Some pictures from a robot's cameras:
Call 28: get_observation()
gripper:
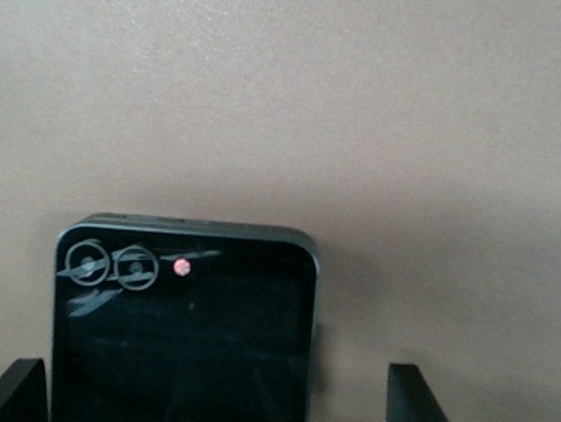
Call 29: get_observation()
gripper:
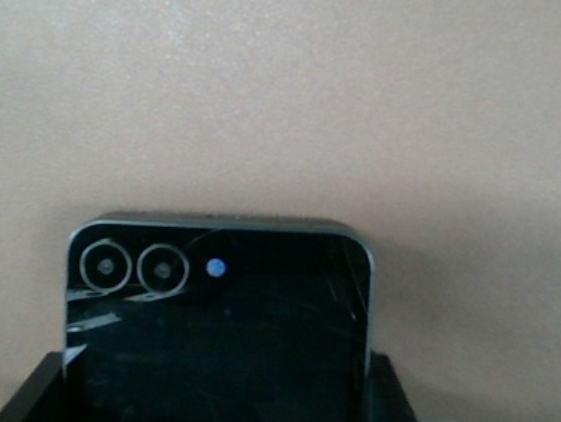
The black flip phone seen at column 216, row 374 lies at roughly 14.2 centimeters from the camera.
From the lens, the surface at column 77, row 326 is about 14.1 centimeters away.
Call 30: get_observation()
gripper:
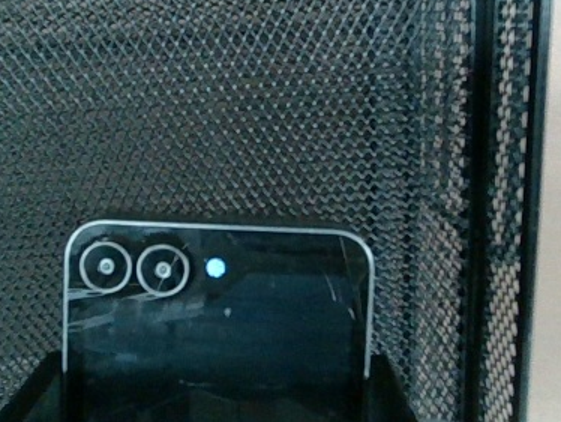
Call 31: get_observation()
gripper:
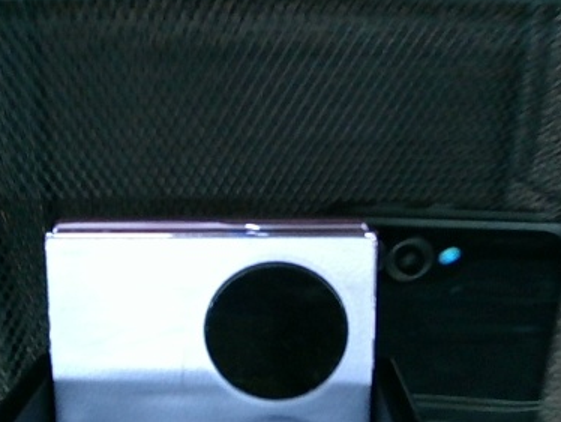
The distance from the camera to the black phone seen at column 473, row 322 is 16.9 centimeters.
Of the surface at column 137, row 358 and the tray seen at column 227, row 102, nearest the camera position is the surface at column 137, row 358.
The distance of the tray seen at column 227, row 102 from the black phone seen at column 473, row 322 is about 16.2 centimeters.
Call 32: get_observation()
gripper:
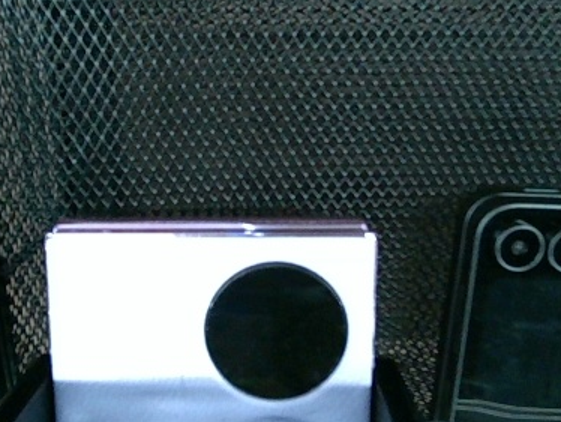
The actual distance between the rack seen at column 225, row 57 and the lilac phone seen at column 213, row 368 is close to 16.1 centimeters.
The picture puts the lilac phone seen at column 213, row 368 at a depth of 13.9 centimeters.
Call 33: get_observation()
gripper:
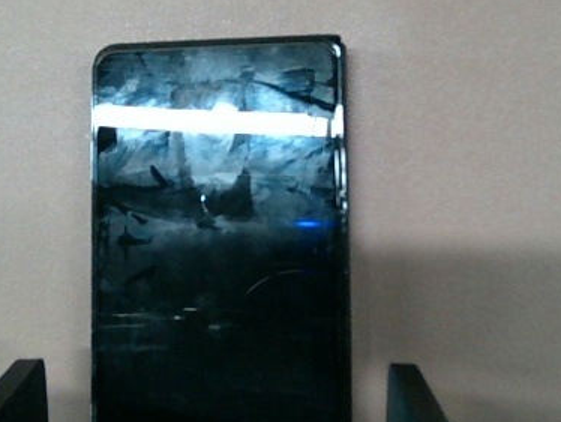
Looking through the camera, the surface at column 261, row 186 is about 16.1 centimeters away.
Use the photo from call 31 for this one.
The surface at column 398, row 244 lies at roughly 15.8 centimeters from the camera.
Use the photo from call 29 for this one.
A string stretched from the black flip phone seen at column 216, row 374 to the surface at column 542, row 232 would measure 8.9 centimeters.
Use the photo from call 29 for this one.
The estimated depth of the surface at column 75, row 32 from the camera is 14.6 centimeters.
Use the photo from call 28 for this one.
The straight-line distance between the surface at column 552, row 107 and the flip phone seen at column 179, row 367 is 12.4 centimeters.
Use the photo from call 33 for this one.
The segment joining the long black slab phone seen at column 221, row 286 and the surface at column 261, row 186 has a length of 3.0 centimeters.
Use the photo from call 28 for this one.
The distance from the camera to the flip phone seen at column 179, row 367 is 15.8 centimeters.
